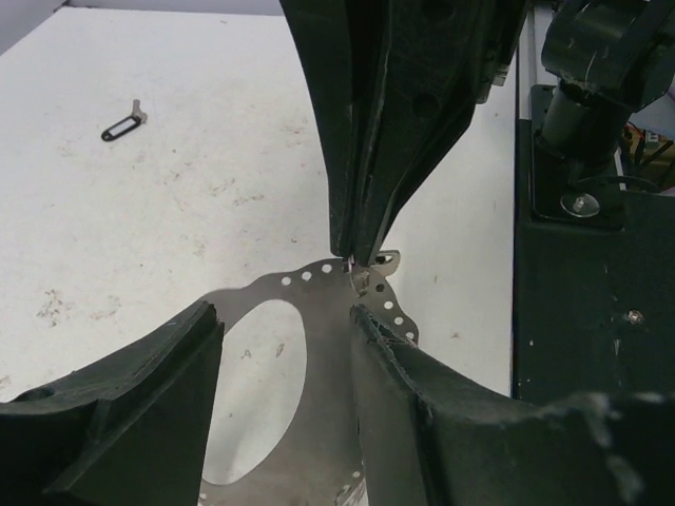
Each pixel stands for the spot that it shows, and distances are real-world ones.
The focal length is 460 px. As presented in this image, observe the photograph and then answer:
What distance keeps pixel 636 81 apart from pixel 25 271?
0.508 m

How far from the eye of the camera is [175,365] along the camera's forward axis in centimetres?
9.4

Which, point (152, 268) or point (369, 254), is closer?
point (369, 254)

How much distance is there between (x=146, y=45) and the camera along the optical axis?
0.620 meters

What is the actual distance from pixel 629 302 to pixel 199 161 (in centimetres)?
39.1

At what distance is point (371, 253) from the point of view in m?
0.186

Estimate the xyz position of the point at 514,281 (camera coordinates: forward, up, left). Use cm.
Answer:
(36.2, -2.2, -13.5)

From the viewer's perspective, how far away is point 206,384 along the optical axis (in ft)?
0.405

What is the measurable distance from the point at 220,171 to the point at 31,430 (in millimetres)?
425

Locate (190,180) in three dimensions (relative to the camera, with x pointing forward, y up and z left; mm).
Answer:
(442, 72, 146)

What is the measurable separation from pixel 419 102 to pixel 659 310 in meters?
0.299

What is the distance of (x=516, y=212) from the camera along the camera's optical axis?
410mm

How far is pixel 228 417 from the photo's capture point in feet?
0.969

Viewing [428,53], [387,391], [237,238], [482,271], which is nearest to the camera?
[387,391]

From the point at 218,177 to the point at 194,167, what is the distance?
0.109ft

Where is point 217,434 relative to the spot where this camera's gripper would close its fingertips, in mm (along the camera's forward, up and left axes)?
(141, -99, 59)

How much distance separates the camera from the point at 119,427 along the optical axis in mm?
65

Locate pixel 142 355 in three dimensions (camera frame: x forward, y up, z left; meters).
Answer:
(0.092, -0.022, 0.041)

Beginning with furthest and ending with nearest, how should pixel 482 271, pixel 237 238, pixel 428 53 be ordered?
pixel 237 238
pixel 482 271
pixel 428 53

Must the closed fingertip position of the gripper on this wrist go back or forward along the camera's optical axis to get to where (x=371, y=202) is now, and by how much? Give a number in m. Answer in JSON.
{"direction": "forward", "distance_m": 0.022}

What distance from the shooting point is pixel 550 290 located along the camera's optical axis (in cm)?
35.5

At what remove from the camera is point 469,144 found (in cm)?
46.4

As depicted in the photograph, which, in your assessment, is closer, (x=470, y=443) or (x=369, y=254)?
(x=470, y=443)

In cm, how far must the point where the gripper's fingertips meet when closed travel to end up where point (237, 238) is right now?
25.6

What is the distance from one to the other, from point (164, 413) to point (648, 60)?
392mm

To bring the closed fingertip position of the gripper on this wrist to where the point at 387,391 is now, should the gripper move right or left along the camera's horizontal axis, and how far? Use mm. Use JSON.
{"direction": "right", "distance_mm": 27}

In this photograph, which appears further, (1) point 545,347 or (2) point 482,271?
(2) point 482,271
